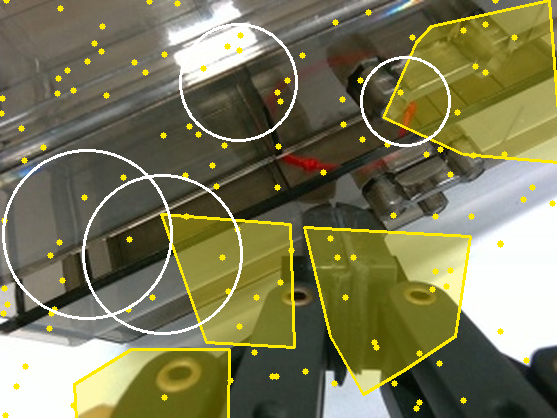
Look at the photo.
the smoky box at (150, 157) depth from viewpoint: 7.7 cm
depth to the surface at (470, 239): 14.7 cm
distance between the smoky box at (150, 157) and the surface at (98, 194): 1.4 cm
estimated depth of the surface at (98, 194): 8.0 cm
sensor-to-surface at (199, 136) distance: 7.7 cm
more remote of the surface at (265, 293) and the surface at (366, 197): The surface at (265, 293)
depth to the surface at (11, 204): 7.3 cm
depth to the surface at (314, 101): 8.1 cm
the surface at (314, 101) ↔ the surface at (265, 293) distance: 9.1 cm
